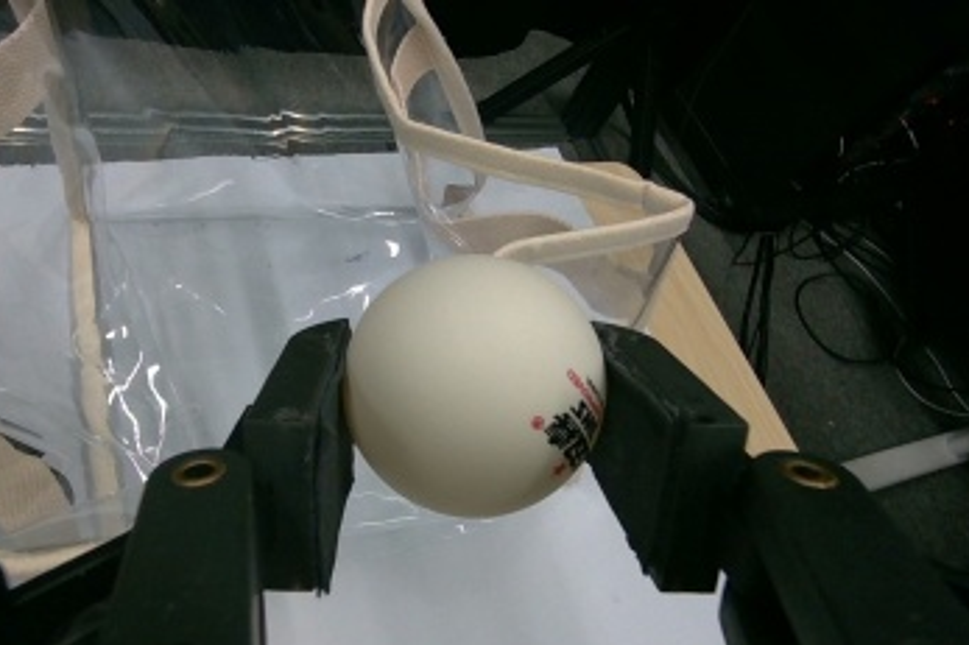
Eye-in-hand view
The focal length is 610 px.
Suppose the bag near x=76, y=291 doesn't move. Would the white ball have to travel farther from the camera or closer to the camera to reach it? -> farther
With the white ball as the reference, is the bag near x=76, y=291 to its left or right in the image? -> left
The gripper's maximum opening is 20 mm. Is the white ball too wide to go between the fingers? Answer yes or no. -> yes
